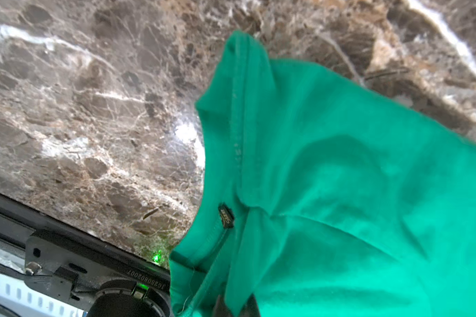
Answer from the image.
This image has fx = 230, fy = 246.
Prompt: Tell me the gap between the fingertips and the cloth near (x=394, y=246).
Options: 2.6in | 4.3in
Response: 4.3in

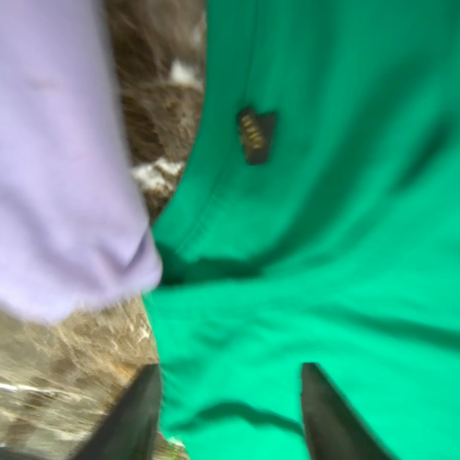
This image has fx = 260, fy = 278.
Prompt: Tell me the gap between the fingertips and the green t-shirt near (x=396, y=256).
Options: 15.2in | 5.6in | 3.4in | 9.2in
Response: 3.4in

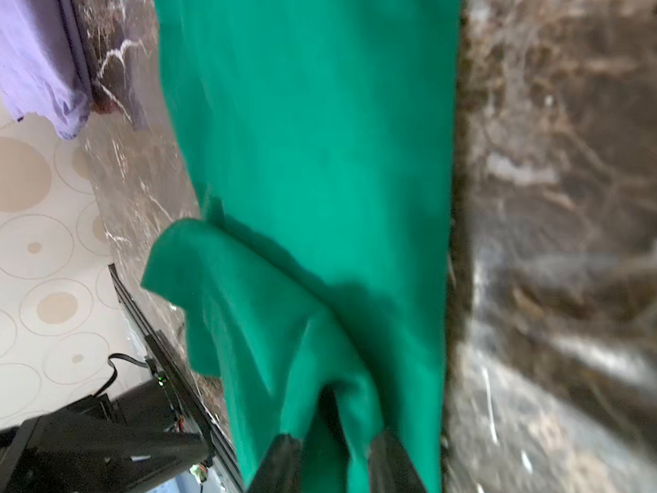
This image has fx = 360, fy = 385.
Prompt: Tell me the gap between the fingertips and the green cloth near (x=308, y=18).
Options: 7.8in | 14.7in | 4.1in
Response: 4.1in

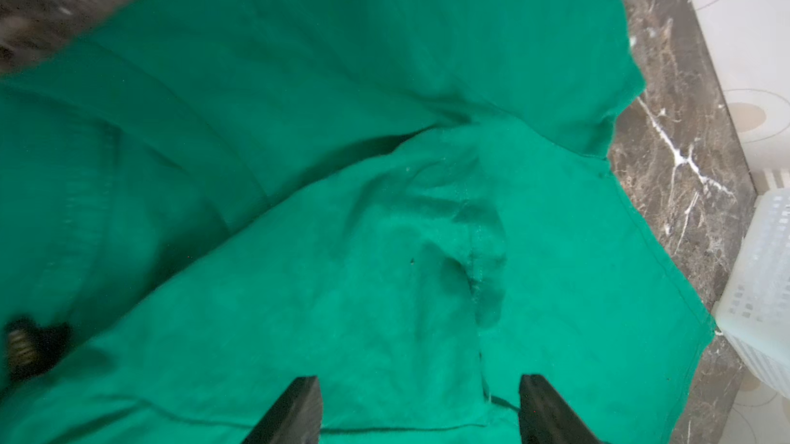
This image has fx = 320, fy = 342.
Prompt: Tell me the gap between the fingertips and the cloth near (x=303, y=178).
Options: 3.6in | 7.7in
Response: 3.6in

